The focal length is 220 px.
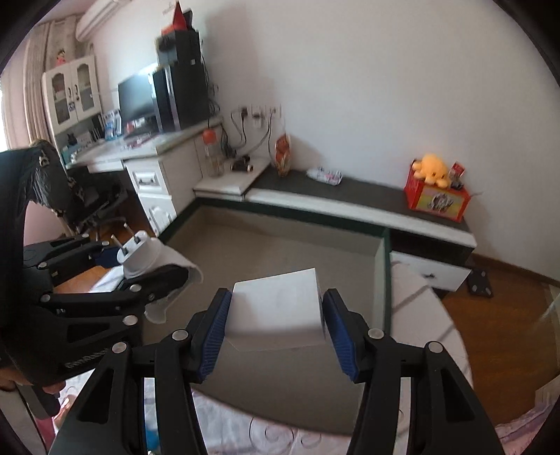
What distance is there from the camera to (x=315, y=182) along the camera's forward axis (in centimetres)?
107.7

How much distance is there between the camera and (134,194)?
1.95 meters

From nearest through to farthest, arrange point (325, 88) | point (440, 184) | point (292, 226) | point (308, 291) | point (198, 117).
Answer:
1. point (308, 291)
2. point (292, 226)
3. point (440, 184)
4. point (325, 88)
5. point (198, 117)

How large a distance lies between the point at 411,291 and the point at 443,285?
1001mm

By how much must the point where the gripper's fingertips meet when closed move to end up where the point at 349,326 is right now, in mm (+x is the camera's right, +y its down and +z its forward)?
(28, -2, -52)

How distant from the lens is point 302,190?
1.02m

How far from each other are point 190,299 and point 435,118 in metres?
1.23

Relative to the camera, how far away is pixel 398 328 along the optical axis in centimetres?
19.8

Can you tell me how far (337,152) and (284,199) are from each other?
1.379 feet

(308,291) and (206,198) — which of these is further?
(206,198)

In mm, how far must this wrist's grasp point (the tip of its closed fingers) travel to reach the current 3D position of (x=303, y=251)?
169

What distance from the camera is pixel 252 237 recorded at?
31.6 cm

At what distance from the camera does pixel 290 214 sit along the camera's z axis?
28.3 cm

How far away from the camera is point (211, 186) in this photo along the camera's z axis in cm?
104.6

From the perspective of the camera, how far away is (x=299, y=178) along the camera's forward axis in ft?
3.65

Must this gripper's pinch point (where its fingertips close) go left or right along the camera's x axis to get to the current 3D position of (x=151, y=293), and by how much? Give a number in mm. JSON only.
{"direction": "left", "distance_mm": 78}

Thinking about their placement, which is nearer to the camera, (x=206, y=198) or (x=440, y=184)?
(x=206, y=198)

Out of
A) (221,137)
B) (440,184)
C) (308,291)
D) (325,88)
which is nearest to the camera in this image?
(308,291)

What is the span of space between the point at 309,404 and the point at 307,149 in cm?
116.7

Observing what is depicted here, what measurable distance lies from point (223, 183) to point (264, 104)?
0.49 m

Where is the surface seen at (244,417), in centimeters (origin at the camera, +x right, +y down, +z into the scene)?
(-2.8, 16.2, 14.5)

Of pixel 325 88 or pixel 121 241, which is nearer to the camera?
pixel 325 88

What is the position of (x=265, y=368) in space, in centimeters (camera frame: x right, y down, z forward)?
(-1.0, 12.3, 18.0)

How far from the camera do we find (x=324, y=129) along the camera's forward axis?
1005 millimetres

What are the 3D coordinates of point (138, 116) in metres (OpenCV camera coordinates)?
(-0.954, -0.856, 1.091)

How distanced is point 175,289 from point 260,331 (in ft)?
0.26

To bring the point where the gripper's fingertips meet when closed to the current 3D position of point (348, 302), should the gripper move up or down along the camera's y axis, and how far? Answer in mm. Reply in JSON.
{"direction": "down", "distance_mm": 35}
